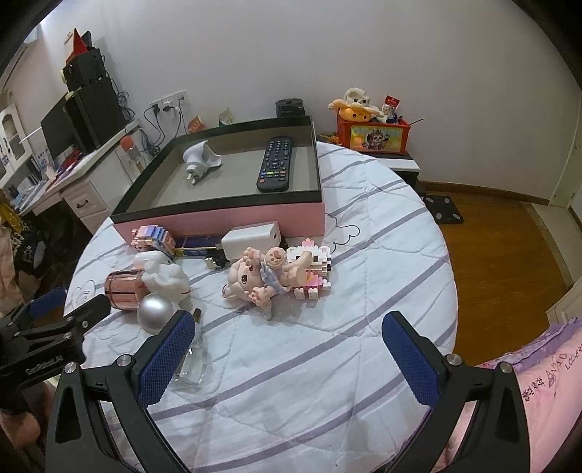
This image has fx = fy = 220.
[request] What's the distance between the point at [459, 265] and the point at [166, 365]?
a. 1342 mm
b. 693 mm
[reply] a
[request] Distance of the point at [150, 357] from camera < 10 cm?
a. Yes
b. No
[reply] a
